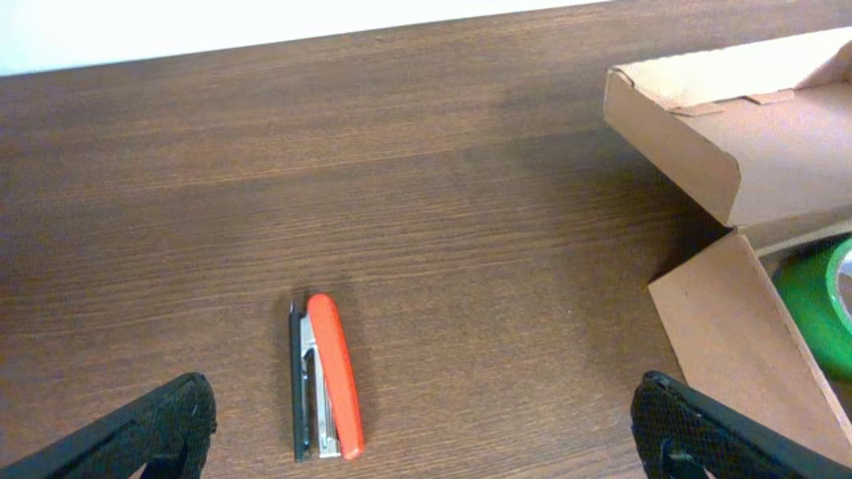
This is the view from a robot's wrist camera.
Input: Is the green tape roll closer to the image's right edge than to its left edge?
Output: Yes.
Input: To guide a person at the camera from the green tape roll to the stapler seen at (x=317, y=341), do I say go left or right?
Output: Left.
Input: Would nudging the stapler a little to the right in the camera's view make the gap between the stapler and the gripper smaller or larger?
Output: Smaller.
